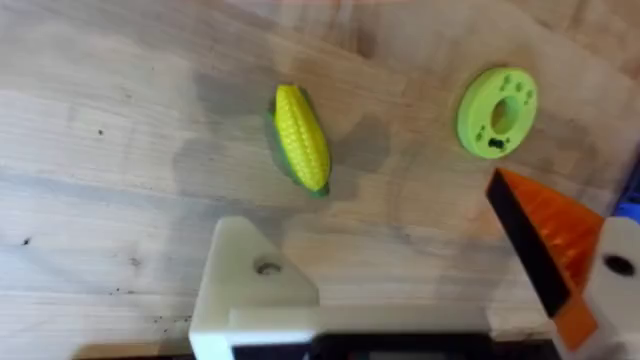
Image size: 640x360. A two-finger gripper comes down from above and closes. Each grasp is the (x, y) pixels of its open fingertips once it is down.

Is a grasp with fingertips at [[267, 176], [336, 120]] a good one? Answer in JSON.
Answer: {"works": true}

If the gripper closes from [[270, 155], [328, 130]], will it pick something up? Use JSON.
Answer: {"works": true}

